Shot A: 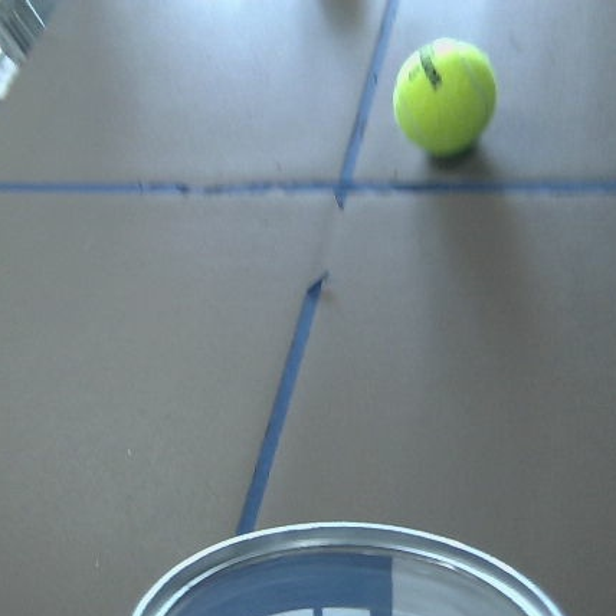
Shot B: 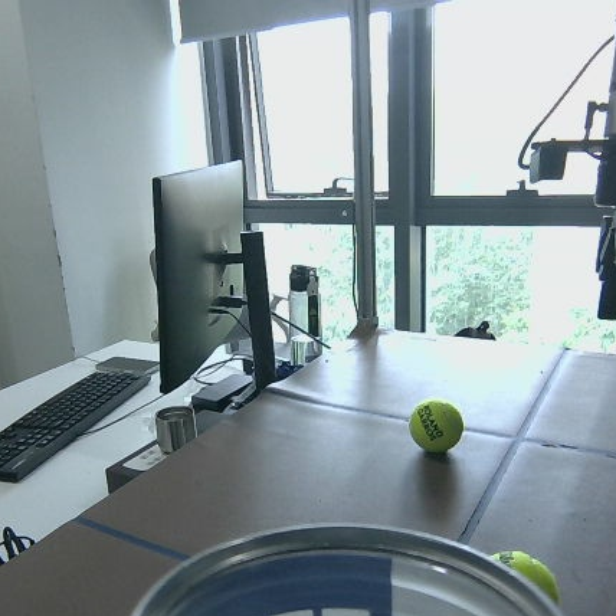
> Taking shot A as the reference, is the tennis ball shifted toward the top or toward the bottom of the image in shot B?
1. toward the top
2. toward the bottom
2.
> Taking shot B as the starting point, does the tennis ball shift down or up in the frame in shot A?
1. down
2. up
2.
